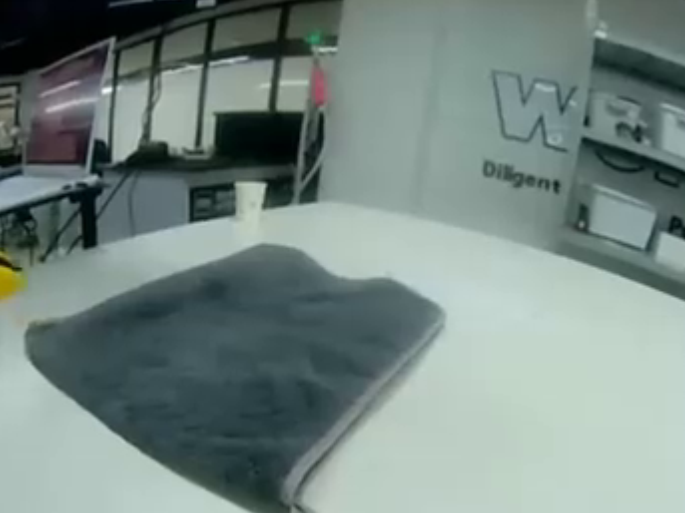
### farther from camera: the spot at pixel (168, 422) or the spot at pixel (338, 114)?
spot at pixel (338, 114)

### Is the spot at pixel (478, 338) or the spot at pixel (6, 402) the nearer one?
spot at pixel (6, 402)

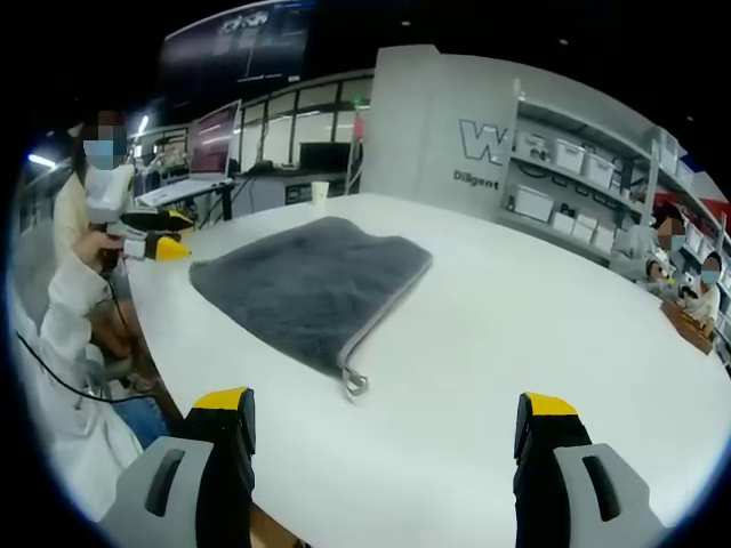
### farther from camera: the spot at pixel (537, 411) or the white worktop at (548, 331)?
white worktop at (548, 331)

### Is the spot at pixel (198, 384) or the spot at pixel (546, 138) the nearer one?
spot at pixel (198, 384)

